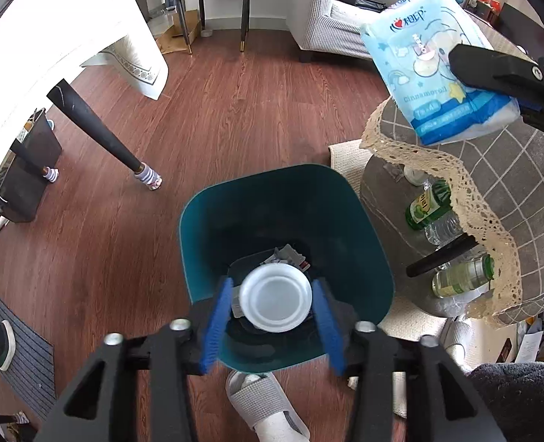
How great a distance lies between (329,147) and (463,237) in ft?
1.528

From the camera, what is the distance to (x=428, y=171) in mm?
245

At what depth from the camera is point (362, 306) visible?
28.5cm

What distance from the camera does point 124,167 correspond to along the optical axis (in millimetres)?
613

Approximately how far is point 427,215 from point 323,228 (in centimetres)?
22.3

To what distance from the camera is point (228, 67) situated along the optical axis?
88.0 cm

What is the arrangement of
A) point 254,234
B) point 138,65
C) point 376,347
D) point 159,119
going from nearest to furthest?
point 376,347 → point 138,65 → point 254,234 → point 159,119

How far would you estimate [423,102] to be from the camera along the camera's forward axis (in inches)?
2.87

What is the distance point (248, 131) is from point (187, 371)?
722 mm

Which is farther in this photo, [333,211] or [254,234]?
[254,234]

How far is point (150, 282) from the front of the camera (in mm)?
483

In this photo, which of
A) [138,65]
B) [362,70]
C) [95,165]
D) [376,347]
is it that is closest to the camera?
[376,347]

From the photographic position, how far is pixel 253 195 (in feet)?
1.035

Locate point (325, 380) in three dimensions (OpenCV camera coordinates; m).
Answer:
(0.125, 0.364, 0.418)

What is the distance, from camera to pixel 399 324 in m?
0.467

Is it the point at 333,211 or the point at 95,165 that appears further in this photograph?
the point at 95,165

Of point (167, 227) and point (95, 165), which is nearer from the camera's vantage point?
point (167, 227)

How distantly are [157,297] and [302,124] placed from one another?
687mm

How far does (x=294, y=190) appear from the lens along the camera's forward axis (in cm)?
33.6

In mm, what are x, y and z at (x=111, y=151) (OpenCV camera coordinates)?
(-352, -154, 393)

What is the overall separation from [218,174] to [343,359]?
2.001 ft

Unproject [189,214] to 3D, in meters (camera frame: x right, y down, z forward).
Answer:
(-0.099, -0.008, 0.261)

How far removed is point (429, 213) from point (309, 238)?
0.257 meters
